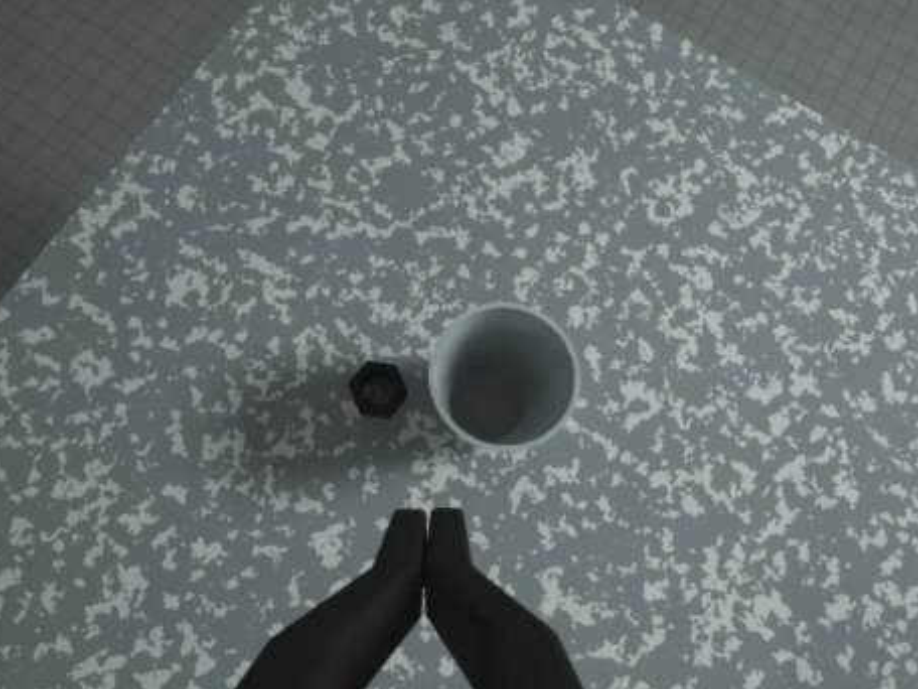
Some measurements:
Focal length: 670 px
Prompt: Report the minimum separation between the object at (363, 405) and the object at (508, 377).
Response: 2.1 centimeters.

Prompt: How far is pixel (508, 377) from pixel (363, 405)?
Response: 9.4 centimeters.

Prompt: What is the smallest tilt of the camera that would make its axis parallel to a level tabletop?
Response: 75°.

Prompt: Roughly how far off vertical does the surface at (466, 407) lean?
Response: 90°.

